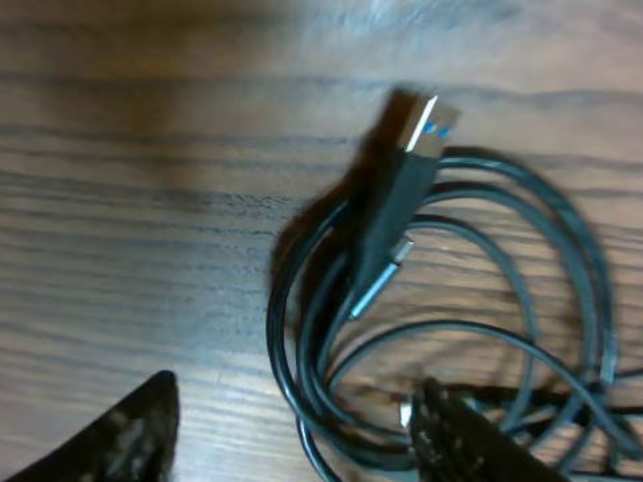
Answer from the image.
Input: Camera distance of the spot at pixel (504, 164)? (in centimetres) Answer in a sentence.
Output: The camera sees the spot at pixel (504, 164) at a depth of 12.2 centimetres.
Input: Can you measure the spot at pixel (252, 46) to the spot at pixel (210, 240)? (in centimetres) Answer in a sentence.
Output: The distance separating the spot at pixel (252, 46) and the spot at pixel (210, 240) is roughly 5.3 centimetres.
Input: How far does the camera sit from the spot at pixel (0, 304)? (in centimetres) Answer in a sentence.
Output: The distance from the camera to the spot at pixel (0, 304) is 12.4 centimetres.
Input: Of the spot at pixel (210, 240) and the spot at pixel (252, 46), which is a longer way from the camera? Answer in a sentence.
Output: Of the spot at pixel (210, 240) and the spot at pixel (252, 46), the one with the larger depth is the spot at pixel (210, 240).
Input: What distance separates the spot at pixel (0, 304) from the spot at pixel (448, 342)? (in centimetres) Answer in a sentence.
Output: The real-world distance between the spot at pixel (0, 304) and the spot at pixel (448, 342) is approximately 14.4 centimetres.
